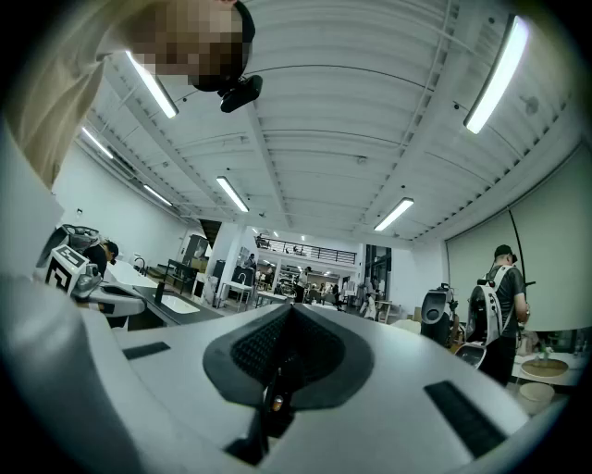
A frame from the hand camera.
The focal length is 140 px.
What's the range from the camera to the surface at (171,240) in meters? Format: JSON
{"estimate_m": 4.05}
What is the distance between the camera and the surface at (361,210) in meters? Format: JSON
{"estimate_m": 2.81}
Say the depth of the surface at (393,319). [meters] Format: JSON
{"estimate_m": 3.10}
Depth estimate for the surface at (277,202), please. [meters] Format: JSON
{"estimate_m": 2.84}
Pick the nearer of the surface at (371,148) and the surface at (376,169). Format: JSON
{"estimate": "surface at (371,148)"}
